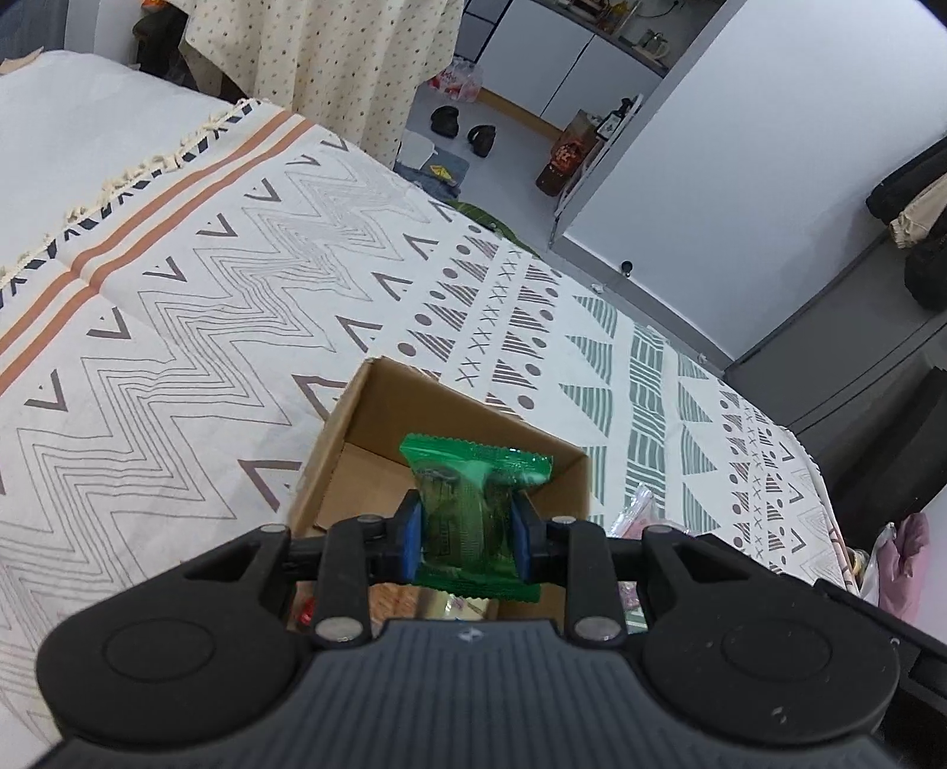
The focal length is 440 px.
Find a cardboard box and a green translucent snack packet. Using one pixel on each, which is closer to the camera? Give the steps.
Cardboard box: pixel (356, 471), depth ≈ 30.1 cm
Green translucent snack packet: pixel (465, 481), depth ≈ 13.7 cm
Compare the depths: 13.7 < 30.1
Answer: green translucent snack packet
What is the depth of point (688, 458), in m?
0.487
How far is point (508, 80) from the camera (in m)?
2.058
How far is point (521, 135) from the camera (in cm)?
206.6
